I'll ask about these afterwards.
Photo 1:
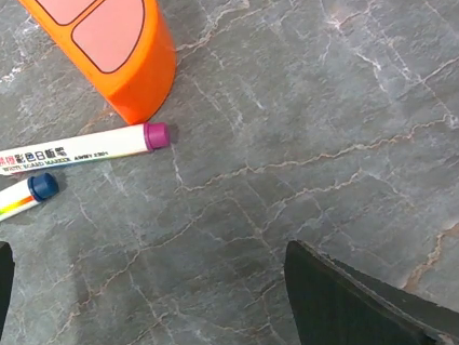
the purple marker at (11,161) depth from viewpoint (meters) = 0.172
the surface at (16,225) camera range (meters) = 0.176
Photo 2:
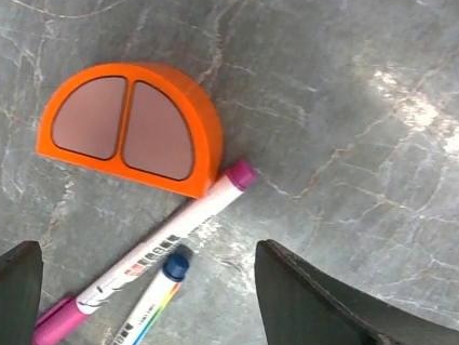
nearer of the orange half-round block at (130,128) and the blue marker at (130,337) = orange half-round block
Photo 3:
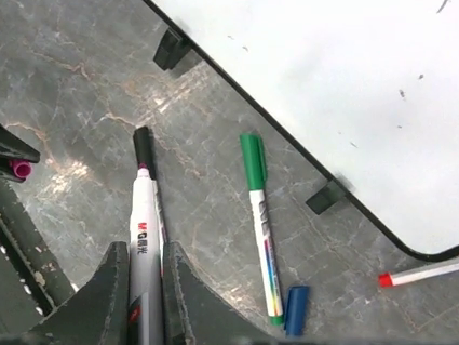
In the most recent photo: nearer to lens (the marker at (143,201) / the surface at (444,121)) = marker at (143,201)
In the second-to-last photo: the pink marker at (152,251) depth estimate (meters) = 0.188
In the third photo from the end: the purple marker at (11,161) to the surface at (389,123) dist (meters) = 0.139
